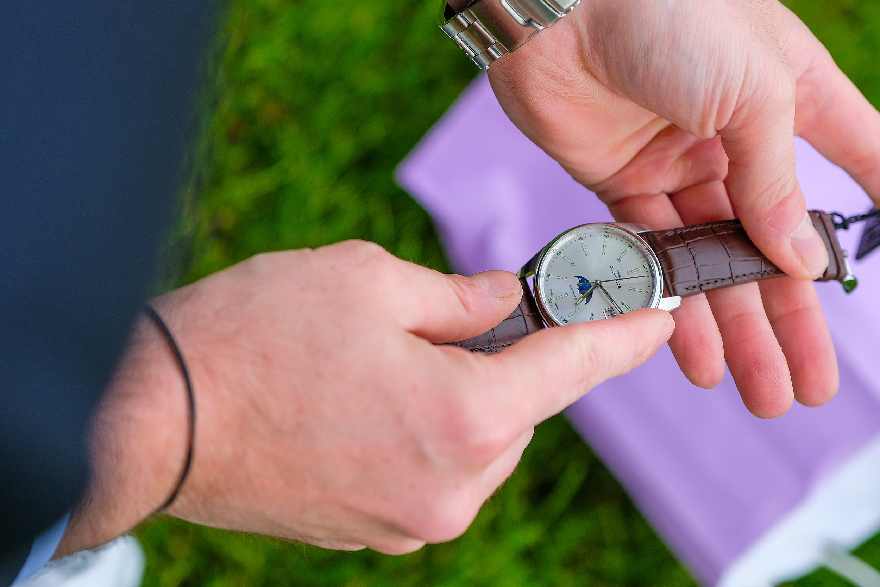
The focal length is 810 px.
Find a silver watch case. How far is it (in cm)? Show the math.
Location: (636, 240)
Opposite edges: (516, 273), (659, 264)
Size in the image = sqrt((659 - 516)^2 + (273 - 264)^2) = 143 px
Actual size: about 4.5 cm
Depth = focal length * actual size / size in the image = 810 * 4.5 / 143 = 25.5 cm
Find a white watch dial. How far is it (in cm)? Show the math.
Location: (595, 275)
Opposite edges: (536, 285), (654, 265)
Size in the image = sqrt((654 - 536)^2 + (285 - 265)^2) = 120 px
Actual size: about 3.8 cm
Depth = focal length * actual size / size in the image = 810 * 3.8 / 120 = 25.6 cm
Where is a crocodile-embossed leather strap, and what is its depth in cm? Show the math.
Location: (680, 271)
Opposite edges: (455, 345), (831, 228)
Size in the image = sqrt((831 - 455)^2 + (345 - 228)^2) = 394 px
Actual size: about 12.7 cm
Depth = focal length * actual size / size in the image = 810 * 12.7 / 394 = 26.1 cm
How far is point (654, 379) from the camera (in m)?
0.329
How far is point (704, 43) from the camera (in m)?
0.237
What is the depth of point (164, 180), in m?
0.172
